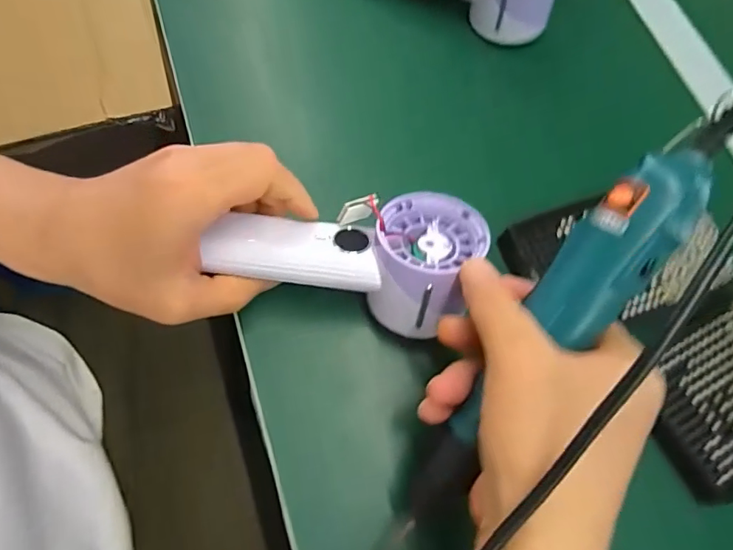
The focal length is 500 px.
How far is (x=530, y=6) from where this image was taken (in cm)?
38.6

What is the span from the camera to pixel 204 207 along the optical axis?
24.7 cm

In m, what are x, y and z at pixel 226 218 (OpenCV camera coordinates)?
(-0.084, -0.033, 0.296)

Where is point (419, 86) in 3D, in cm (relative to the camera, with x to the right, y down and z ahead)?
(4.8, -17.5, 46.5)

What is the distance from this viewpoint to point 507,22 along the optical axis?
39.5 centimetres

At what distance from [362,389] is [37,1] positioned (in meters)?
0.481

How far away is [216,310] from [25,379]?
193 millimetres

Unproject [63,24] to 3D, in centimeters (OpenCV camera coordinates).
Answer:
(-30.2, -24.9, 48.8)

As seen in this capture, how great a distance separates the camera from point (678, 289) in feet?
1.084

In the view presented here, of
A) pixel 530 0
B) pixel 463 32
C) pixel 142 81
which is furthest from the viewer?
pixel 142 81

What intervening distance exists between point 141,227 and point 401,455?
0.656ft

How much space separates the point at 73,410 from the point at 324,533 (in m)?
0.223

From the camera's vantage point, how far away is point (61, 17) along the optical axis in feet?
1.584

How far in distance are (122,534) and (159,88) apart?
44.4 centimetres

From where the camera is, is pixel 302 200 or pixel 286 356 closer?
pixel 302 200

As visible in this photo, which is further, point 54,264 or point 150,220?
point 54,264

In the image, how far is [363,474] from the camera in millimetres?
307

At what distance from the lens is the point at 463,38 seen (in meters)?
0.434

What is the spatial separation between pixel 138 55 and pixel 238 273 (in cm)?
37.3

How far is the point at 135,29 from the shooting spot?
0.505 m

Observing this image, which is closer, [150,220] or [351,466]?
[150,220]

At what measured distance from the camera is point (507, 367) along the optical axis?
0.209 meters

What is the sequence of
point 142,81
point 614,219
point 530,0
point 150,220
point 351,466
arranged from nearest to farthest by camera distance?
point 614,219
point 150,220
point 351,466
point 530,0
point 142,81
